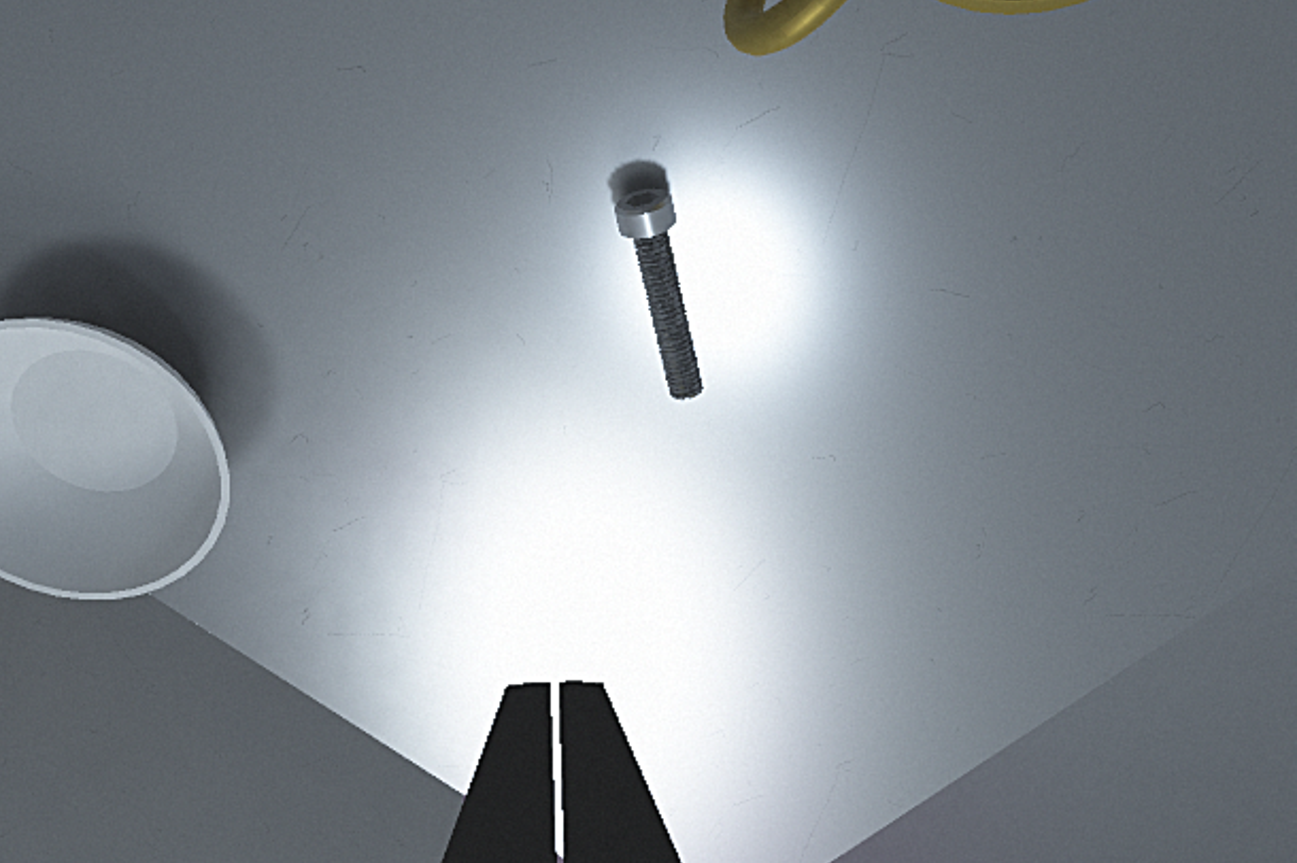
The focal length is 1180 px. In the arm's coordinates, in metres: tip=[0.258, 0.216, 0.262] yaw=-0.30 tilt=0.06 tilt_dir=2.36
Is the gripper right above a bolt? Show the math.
Bolt: at (662, 285)
Where the gripper would land: (578, 32)
Error right in the image ≈ 0.025 m
Error up in the image ≈ -0.078 m
Image right, in the arm's axes = (cos(yaw), sin(yaw)) = (cos(-0.30), sin(-0.30)) = (0.955, -0.296)
Image up, in the arm's axes = (-sin(yaw), cos(yaw)) = (0.296, 0.955)
Move = error right × image right + error up × image up = 0.025 × (0.955, -0.296) + (-0.078) × (0.296, 0.955) = (0.001, -0.082) m
New position = tip + move = (0.258, 0.216) + (0.001, -0.082) = (0.259, 0.134) m
Distance to move = √(0.001² + (-0.082)²) = 0.082 m
Lined up (within 0.02 m)? 0.082 ≥ 0.02, so no
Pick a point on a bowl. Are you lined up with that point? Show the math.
Bowl: at (62, 458)
Where the gripper would land: (578, 32)
Error right in the image ≈ -0.190 m
Error up in the image ≈ -0.149 m
Image right, in the arm's axes = (cos(yaw), sin(yaw)) = (cos(-0.30), sin(-0.30)) = (0.955, -0.296)
Image up, in the arm's axes = (-sin(yaw), cos(yaw)) = (0.296, 0.955)
Move = error right × image right + error up × image up = -0.190 × (0.955, -0.296) + (-0.149) × (0.296, 0.955) = (-0.226, -0.086) m
New position = tip + move = (0.258, 0.216) + (-0.226, -0.086) = (0.032, 0.130) m
Distance to move = √((-0.226)² + (-0.086)²) = 0.242 m
Lined up (within 0.02 m)? 0.242 ≥ 0.02, so no
